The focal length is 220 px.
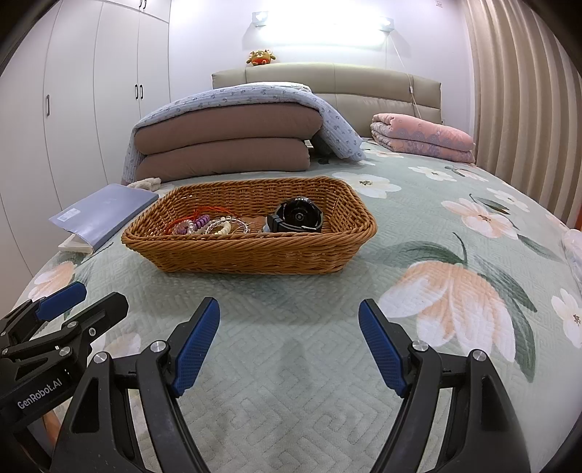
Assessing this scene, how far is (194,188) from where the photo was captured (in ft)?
1.170

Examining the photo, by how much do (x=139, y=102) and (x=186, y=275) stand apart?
1817 millimetres

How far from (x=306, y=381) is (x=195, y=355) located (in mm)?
101

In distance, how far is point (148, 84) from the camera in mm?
1223

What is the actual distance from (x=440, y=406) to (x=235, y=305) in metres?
0.209

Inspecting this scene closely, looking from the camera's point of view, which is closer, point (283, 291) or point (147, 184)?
point (283, 291)

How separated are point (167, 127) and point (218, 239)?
61.9 cm

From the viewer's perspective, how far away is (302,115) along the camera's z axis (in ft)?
1.945

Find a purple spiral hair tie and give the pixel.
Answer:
[202,221]

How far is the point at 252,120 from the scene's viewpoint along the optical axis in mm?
591

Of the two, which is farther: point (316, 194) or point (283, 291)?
point (316, 194)

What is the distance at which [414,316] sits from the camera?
0.607 ft

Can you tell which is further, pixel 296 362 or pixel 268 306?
pixel 268 306

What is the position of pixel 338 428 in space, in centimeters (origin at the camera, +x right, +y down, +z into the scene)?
(3.2, 12.4, 10.8)

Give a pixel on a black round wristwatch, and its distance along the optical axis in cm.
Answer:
(298, 217), 28.5 cm

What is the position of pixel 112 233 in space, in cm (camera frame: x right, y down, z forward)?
(-36.7, -1.9, 35.2)

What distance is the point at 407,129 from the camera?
98.5cm

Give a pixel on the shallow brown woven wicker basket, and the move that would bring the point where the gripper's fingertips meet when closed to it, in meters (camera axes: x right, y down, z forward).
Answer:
(251,251), offset (-0.038, -0.028, 0.080)

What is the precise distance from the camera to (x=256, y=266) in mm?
234

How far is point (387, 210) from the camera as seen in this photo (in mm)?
392
